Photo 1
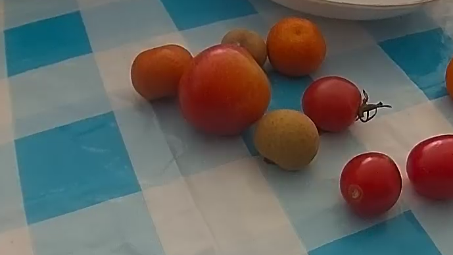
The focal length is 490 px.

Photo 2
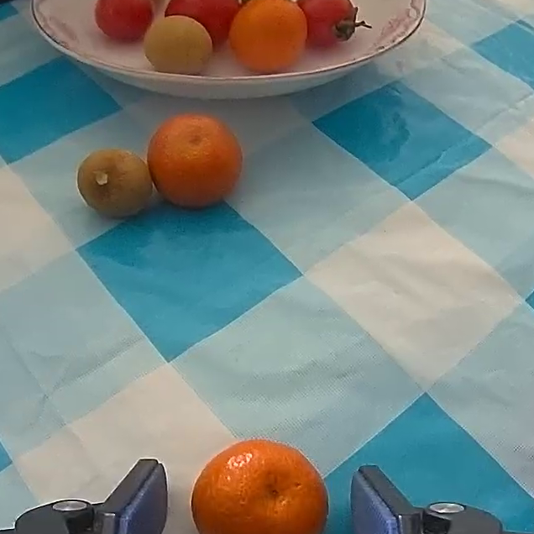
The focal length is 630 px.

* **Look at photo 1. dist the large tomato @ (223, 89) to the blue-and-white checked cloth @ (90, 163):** 74 mm
